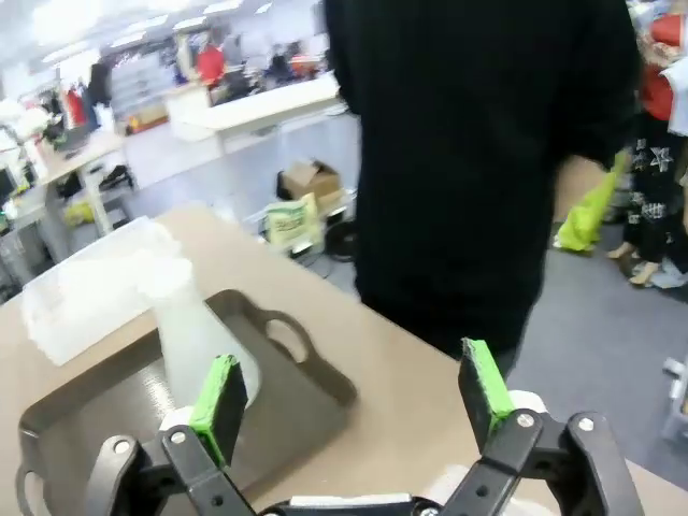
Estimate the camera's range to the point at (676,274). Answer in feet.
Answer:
Around 5.0 feet
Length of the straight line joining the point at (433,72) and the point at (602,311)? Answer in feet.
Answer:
Around 5.5 feet
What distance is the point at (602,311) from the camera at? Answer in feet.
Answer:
Around 5.1 feet
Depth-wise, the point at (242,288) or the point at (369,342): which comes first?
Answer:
The point at (369,342)
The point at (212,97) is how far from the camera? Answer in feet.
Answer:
Around 15.6 feet
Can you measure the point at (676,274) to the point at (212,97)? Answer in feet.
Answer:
Around 17.6 feet
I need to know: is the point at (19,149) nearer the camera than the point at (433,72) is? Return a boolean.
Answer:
False
